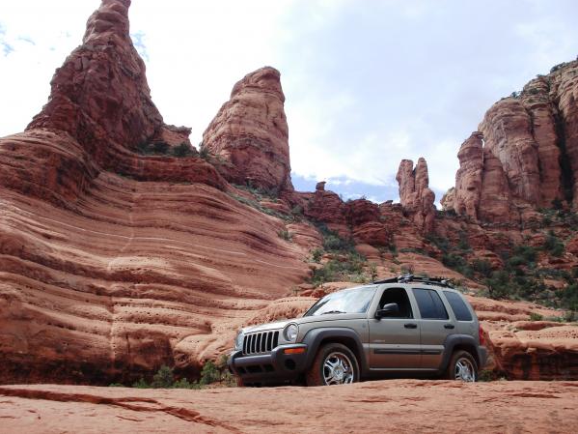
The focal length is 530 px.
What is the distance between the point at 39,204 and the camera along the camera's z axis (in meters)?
22.8

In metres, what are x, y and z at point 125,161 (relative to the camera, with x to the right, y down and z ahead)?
(-10.21, -3.44, 33.11)

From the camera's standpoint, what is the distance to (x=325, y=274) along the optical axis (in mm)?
32755

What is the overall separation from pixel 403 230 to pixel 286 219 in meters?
17.9

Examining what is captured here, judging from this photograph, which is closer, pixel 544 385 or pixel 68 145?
pixel 544 385

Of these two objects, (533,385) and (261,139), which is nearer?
(533,385)

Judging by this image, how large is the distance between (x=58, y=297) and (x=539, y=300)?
39.2 m

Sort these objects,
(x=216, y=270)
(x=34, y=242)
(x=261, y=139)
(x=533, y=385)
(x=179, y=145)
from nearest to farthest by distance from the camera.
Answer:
(x=533, y=385) < (x=34, y=242) < (x=216, y=270) < (x=179, y=145) < (x=261, y=139)

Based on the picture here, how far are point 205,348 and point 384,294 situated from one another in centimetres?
922

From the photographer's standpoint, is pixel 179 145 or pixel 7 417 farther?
pixel 179 145

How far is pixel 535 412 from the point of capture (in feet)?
16.9

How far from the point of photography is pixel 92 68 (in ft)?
114

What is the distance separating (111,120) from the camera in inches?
1388

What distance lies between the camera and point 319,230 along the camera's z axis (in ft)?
174

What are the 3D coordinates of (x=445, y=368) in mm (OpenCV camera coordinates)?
(2528, 2450, 8559)

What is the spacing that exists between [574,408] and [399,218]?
5634cm

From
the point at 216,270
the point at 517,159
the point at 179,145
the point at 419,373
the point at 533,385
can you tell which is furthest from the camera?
the point at 517,159

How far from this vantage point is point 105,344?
16389mm

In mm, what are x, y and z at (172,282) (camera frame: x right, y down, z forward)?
(-4708, 2646, 21326)

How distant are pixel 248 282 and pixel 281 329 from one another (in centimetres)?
1781

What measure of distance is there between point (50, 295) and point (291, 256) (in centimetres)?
1836

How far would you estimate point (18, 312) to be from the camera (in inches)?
594

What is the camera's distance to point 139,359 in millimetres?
16703
